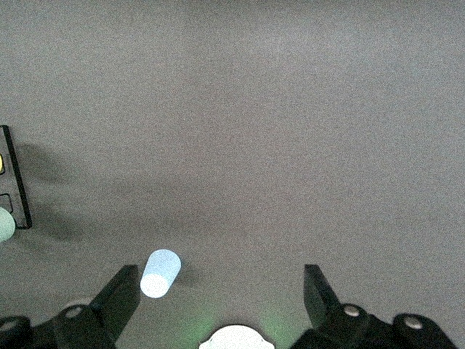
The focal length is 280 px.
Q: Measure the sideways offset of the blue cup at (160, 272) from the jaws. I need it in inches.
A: Left: 5.3 inches
